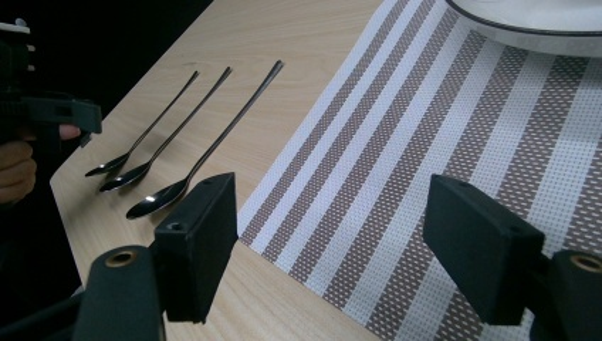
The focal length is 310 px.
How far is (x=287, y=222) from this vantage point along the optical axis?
168mm

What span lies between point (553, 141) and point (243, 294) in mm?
151

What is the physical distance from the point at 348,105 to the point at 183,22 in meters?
0.86

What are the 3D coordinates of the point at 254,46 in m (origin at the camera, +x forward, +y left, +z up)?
(0.352, 0.052, 0.142)

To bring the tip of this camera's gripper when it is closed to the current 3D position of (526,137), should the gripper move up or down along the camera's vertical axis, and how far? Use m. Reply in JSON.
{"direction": "up", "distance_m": 0.020}

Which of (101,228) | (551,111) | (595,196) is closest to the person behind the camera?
(595,196)

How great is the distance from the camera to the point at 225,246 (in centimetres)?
8.6

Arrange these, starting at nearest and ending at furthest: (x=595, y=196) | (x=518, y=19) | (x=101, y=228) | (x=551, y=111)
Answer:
(x=595, y=196) < (x=551, y=111) < (x=518, y=19) < (x=101, y=228)

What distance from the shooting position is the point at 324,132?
7.66 inches

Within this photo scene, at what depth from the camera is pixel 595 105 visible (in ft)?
0.38

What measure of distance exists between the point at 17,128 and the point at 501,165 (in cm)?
37.3

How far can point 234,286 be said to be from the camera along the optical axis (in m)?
0.16

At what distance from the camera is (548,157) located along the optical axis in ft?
0.38

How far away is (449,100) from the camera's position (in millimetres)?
156

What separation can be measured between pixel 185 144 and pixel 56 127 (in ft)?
0.38

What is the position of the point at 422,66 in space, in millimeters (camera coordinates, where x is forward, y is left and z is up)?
(181, -72, 61)

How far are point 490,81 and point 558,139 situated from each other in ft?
0.15

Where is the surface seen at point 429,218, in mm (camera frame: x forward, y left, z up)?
(95, -40, -15)

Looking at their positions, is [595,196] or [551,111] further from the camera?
[551,111]

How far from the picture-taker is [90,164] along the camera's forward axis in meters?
0.44

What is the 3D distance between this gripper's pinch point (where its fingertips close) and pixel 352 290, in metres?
0.05

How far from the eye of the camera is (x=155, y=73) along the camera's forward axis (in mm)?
541

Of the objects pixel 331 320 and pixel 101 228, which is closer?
pixel 331 320

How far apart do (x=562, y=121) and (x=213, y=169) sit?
8.33 inches

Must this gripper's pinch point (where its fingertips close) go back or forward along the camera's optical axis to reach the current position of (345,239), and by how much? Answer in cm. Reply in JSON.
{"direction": "forward", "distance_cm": 3.0}

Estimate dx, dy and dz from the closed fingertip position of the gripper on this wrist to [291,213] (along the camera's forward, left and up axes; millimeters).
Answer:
(58, 14, -17)

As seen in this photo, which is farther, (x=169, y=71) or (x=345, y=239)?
(x=169, y=71)
